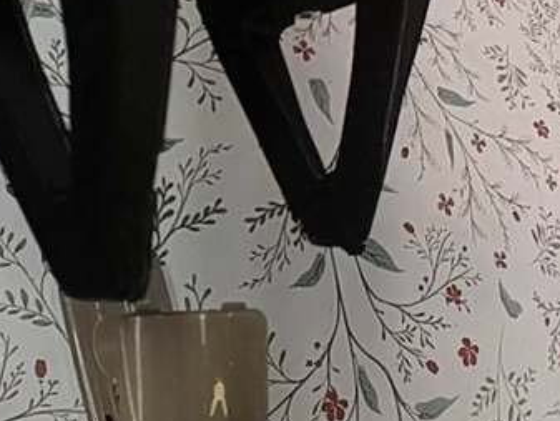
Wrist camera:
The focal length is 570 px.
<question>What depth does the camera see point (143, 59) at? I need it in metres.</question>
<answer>0.06 m</answer>
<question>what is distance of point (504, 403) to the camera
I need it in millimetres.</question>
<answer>325 mm</answer>
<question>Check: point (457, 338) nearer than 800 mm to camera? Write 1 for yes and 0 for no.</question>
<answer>1</answer>
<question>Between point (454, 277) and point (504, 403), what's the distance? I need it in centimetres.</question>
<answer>9 cm</answer>
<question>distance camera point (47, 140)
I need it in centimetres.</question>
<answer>8 cm</answer>
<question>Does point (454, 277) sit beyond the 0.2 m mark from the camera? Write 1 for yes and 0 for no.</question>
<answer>1</answer>
